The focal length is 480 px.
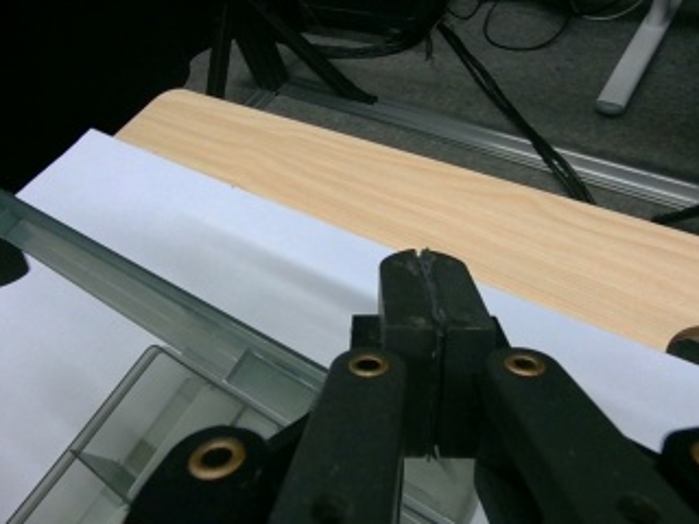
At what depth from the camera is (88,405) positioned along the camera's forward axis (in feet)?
1.011

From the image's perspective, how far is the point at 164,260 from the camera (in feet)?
1.185

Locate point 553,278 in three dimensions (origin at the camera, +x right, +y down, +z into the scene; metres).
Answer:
(0.133, 0.011, 0.300)

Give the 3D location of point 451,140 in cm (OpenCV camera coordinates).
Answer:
(27.5, -32.7, 126.5)

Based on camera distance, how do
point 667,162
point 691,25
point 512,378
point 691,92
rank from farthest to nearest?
1. point 691,25
2. point 691,92
3. point 667,162
4. point 512,378

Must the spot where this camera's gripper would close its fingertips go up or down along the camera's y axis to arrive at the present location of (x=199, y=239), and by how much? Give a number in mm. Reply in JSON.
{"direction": "up", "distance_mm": 24}

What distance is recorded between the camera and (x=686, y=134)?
3.561ft

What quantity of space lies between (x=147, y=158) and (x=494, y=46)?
1.295 m

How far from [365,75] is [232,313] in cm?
133.4

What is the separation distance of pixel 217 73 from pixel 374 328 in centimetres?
138.2

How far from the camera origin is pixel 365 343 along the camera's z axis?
0.293 ft

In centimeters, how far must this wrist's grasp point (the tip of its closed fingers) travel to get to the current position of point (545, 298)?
21.3

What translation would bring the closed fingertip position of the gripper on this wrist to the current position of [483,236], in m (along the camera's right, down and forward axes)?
(0.079, -0.024, 0.218)

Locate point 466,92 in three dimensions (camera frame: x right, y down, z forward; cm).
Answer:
(33.6, -48.5, 133.9)

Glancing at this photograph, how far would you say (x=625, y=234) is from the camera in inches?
11.94

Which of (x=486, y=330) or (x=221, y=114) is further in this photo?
(x=221, y=114)

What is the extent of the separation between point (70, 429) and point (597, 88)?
1374mm

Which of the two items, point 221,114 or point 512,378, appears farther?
point 221,114

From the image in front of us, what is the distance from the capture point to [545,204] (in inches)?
13.07

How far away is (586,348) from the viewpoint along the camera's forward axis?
0.249m

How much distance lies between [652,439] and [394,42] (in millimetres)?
1500

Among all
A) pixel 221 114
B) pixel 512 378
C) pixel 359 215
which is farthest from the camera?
pixel 221 114

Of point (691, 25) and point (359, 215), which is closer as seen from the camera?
point (359, 215)

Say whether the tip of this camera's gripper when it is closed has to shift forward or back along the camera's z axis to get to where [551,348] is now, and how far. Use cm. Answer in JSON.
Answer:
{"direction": "forward", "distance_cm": 14.2}

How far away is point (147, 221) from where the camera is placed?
389 millimetres

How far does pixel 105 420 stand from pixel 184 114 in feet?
1.104

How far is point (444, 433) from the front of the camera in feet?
0.269
